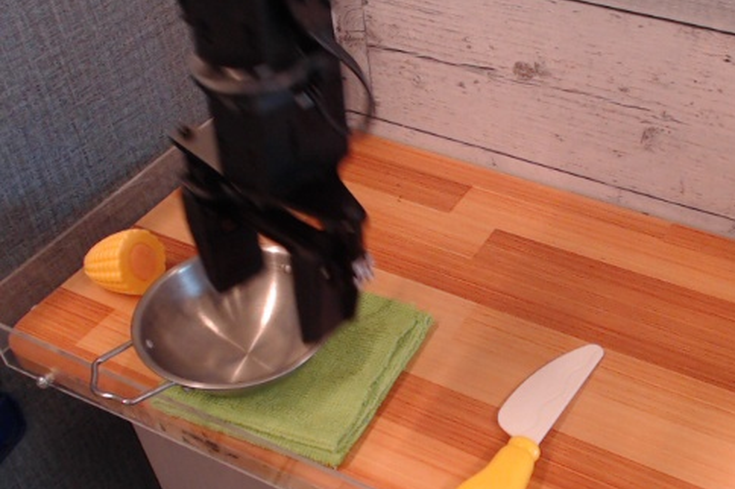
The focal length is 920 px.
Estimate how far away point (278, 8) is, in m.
0.316
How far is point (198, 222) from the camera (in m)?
0.383
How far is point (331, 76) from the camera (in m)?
0.348
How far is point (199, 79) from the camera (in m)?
0.320
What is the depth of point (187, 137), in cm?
38.0
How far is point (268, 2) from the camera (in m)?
0.308
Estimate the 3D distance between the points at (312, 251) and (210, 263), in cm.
7.3
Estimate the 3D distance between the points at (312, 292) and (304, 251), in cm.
1.7
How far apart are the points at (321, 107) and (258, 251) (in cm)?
9.0
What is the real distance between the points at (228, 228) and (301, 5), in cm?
11.8
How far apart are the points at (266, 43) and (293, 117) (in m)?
0.034
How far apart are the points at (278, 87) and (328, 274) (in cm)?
7.2
